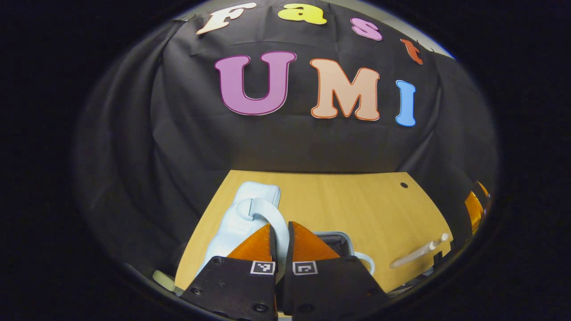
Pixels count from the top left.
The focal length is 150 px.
Query: Compute the depth of the spot at (292, 244) in camera coordinates. Answer in inches.
Result: 3.7 in.
Query: If I'm looking through this camera, how far away is the spot at (361, 203) in inches?
Result: 20.1 in.
Query: Please report the distance between the lens and the spot at (349, 132). Answer in inches.
Result: 22.6 in.
Query: Work out how far the spot at (236, 75) is from the camera's viewpoint. Answer in inches.
Result: 16.5 in.
